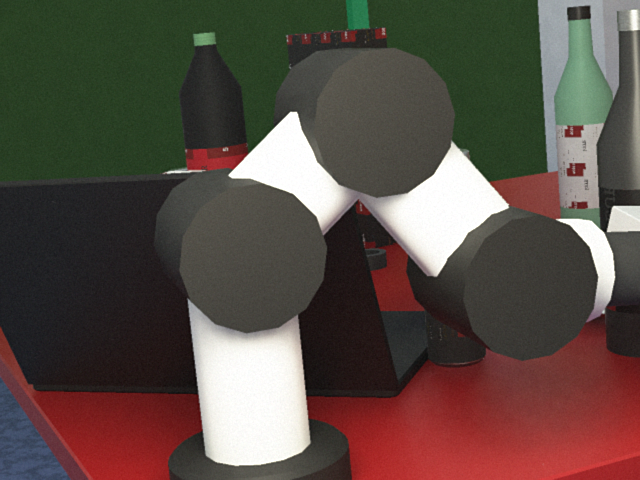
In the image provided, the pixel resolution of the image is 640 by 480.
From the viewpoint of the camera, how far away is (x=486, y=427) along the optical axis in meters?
0.924

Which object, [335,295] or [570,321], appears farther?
[335,295]

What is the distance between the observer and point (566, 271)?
0.780m

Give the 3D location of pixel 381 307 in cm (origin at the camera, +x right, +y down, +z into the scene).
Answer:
(6.8, 7.4, 132.5)

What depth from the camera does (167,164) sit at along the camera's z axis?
14.864 feet

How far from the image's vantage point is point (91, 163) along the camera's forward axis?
180.00 inches

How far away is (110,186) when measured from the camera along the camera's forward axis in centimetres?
95.4

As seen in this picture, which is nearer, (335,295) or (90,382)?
(335,295)

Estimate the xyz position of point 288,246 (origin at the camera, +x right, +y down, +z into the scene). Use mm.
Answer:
(-20, 4, 761)

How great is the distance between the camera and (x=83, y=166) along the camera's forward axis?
457.9cm

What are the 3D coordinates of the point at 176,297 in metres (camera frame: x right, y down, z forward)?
(-0.120, 0.048, 1.010)

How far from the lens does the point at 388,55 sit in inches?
29.95

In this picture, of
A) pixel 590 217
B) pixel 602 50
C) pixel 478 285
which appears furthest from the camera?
pixel 602 50

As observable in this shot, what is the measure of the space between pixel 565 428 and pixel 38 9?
12.843 feet

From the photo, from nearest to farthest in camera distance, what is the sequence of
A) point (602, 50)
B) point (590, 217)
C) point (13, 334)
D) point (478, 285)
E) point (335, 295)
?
point (478, 285) < point (335, 295) < point (13, 334) < point (590, 217) < point (602, 50)

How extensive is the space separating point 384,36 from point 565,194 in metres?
0.322

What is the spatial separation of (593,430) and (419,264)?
0.661 ft

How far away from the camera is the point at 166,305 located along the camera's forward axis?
40.11 inches

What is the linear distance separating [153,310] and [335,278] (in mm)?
174

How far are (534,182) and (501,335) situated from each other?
1363 mm

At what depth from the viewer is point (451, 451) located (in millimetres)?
881

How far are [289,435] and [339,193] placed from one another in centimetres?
16.5
